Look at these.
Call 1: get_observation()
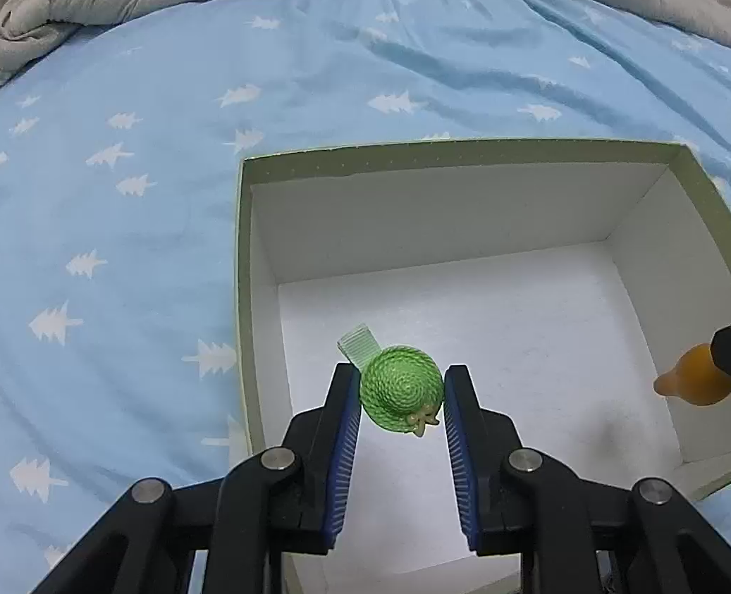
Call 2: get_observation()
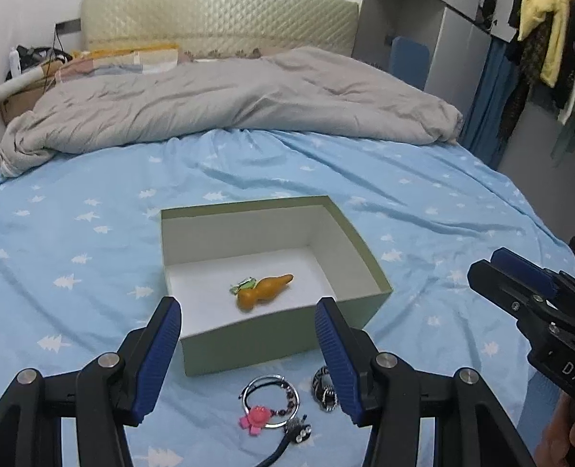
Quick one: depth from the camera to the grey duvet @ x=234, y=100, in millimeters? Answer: ~730 millimetres
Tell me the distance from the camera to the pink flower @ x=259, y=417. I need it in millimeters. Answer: ~277 millimetres
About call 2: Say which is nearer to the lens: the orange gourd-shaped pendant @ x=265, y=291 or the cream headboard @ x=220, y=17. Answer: the orange gourd-shaped pendant
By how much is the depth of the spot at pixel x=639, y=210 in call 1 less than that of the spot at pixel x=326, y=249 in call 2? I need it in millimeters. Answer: 215 millimetres
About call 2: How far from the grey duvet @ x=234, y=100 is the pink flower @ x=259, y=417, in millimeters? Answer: ~727 millimetres
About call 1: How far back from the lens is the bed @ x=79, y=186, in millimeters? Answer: ~292 millimetres
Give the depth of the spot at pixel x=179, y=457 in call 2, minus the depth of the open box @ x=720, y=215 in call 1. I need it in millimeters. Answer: 53 millimetres
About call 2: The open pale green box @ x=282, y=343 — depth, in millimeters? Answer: ~314 millimetres
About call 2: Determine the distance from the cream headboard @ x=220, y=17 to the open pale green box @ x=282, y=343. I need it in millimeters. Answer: ~1776 millimetres
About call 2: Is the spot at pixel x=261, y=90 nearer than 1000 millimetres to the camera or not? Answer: yep
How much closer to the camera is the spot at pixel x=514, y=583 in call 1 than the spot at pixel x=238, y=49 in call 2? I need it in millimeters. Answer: 1435 millimetres
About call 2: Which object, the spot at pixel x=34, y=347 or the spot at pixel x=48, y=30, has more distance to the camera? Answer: the spot at pixel x=48, y=30
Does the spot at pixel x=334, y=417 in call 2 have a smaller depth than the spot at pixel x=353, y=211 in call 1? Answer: nope
